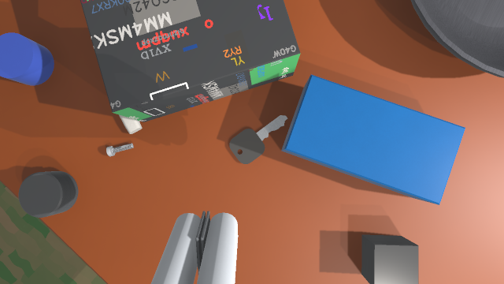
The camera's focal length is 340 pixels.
how far r the fingers from the spot at (131, 272)
Report lengths in inches. Just the number. 5.2
What's the forward offset of the cylinder near (48, 193) from the fingertips along the tool axis? Report lengths in inches. Just the number. 3.0
find the forward offset of the box near (187, 50) from the fingertips along the gripper's pointing direction
Report lengths in inches. Just the number. 2.8
